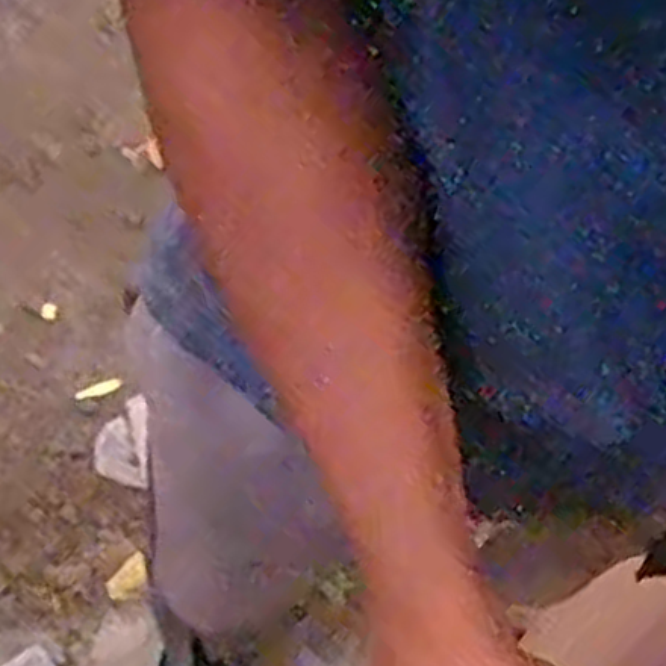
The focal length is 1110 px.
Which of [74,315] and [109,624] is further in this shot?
[74,315]

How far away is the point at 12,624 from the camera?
1216mm

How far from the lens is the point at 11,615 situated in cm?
122.4

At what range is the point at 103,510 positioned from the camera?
1275 mm

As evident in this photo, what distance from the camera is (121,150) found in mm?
1377

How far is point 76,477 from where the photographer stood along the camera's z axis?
4.238 feet

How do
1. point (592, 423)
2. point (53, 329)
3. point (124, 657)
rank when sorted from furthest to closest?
point (53, 329) > point (124, 657) > point (592, 423)

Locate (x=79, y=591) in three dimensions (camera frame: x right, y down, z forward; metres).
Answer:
(-0.283, 0.288, 1.233)

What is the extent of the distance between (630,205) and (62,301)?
1.055m

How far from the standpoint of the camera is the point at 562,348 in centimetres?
43.6

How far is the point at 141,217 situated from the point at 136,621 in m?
0.505

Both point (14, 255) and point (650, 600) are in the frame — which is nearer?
point (650, 600)

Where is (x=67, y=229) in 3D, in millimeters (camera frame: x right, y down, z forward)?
(-335, -131, 1401)

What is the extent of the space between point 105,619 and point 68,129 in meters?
0.642

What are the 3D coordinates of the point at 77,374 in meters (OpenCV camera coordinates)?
(-0.307, 0.050, 1.333)

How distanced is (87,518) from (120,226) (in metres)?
0.374

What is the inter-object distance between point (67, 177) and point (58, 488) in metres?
0.412

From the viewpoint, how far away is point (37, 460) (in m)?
1.300

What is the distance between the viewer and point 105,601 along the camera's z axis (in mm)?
1220

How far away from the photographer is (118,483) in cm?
125.3

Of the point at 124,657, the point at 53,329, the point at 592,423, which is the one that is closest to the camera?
the point at 592,423

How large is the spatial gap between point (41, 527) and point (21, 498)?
42 millimetres

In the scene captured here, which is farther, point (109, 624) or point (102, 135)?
point (102, 135)
